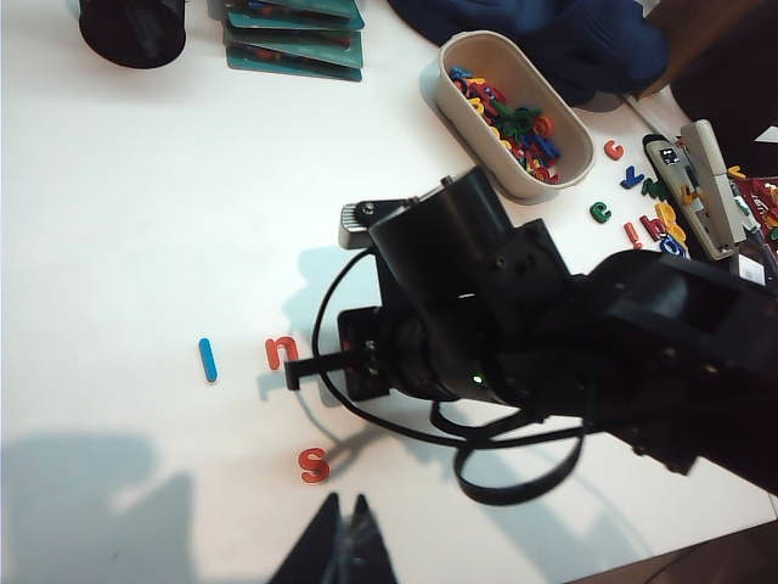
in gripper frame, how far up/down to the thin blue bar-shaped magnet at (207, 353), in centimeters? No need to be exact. 15 cm down.
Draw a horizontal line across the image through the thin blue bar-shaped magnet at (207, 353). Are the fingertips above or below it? Below.
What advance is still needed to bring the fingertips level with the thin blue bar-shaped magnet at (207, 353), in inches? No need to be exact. Around 10 in.
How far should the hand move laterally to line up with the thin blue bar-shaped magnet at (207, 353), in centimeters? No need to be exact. 13 cm to the left.
